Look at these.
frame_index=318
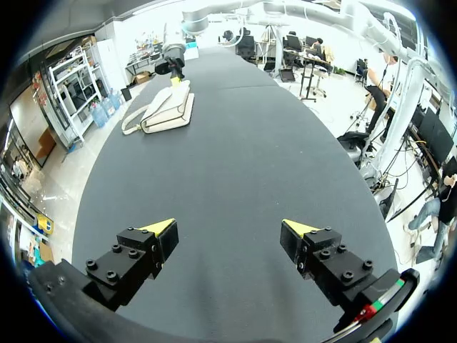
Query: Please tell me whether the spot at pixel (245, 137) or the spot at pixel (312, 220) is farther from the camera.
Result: spot at pixel (245, 137)
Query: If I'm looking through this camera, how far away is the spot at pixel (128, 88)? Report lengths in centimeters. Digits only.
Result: 272.7
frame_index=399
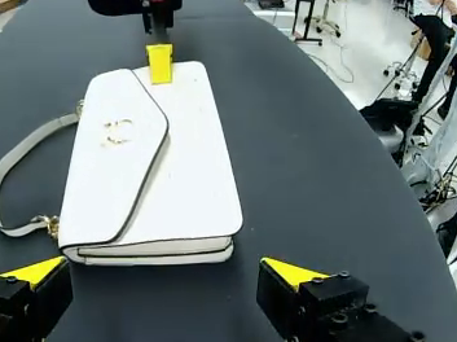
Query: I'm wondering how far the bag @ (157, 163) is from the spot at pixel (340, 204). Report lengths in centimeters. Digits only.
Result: 19.5
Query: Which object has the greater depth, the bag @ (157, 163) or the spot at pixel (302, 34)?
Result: spot at pixel (302, 34)
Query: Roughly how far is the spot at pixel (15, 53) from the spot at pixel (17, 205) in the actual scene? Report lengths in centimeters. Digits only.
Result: 43.6
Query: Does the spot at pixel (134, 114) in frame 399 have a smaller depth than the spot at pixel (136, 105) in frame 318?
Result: Yes
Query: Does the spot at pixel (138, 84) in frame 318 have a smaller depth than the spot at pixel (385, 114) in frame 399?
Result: No
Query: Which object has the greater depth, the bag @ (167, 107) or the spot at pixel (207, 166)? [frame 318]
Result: bag @ (167, 107)
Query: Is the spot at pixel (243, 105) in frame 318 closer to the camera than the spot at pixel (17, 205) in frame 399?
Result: No
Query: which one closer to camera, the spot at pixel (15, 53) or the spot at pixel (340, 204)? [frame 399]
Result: spot at pixel (340, 204)
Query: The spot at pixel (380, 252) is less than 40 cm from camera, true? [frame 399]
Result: Yes
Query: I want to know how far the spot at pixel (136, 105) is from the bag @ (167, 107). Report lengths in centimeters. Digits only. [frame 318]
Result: 34.3
